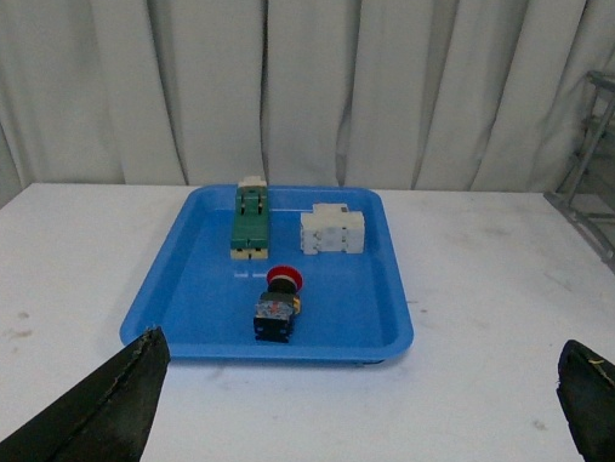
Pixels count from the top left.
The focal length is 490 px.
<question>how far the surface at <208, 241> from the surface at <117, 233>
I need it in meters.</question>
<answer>0.128 meters</answer>
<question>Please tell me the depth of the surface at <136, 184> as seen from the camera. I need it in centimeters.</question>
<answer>74.4 centimeters</answer>
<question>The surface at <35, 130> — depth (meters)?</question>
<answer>0.704 meters</answer>
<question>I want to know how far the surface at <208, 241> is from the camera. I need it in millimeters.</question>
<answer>625 millimeters</answer>
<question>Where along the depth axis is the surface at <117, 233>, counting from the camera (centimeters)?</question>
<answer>64.6 centimeters</answer>
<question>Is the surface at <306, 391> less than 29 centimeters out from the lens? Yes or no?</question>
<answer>No</answer>
